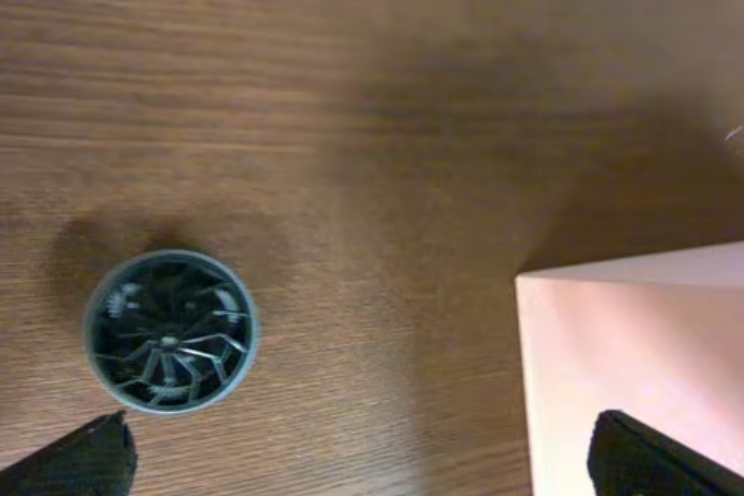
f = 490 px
Input: Could you estimate how far the grey round wheel-like toy is from the gripper's fingertips in each direction? Please give signed x, y, z in centimetres, where the axes are x right, y down, z forward.
Output: (-6.4, -1.3, 6.5)
